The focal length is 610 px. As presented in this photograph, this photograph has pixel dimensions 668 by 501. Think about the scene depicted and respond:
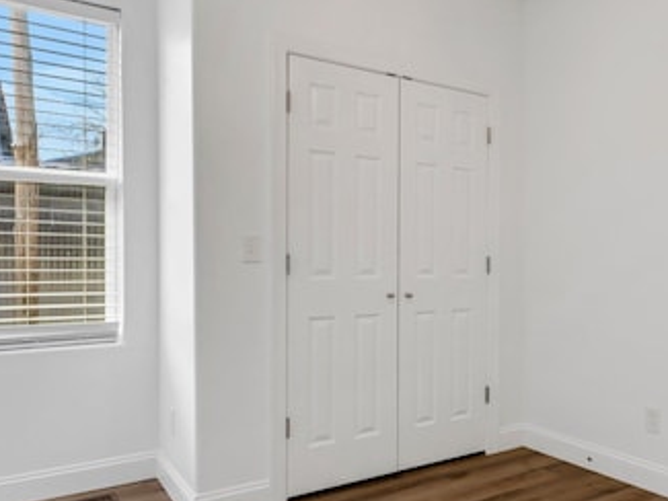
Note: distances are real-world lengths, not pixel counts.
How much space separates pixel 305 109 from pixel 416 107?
2.13 feet

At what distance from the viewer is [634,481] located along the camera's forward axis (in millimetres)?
2838

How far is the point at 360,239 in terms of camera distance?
3.10 m

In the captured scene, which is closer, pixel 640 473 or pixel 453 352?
pixel 640 473

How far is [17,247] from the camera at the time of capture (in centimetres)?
309

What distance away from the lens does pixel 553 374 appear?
3343 millimetres

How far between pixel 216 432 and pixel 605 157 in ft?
7.72

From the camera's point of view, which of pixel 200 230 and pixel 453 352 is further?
pixel 453 352

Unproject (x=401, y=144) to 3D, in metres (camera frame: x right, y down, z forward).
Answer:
(0.37, -0.56, 3.20)

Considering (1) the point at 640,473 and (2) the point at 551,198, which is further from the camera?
(2) the point at 551,198

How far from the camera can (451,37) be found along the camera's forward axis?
337 cm

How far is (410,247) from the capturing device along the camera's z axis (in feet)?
10.6

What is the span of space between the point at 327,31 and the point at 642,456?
2623mm

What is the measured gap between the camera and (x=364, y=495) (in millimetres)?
2929

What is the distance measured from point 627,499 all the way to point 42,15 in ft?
11.9

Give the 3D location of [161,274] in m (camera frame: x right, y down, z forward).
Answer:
(-0.86, 0.13, 3.27)

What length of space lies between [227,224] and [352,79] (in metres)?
0.98

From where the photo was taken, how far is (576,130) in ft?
10.6

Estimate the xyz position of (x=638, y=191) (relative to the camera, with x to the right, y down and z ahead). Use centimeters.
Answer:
(153, -29, 287)

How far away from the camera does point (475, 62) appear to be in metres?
3.45

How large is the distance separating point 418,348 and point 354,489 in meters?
0.79
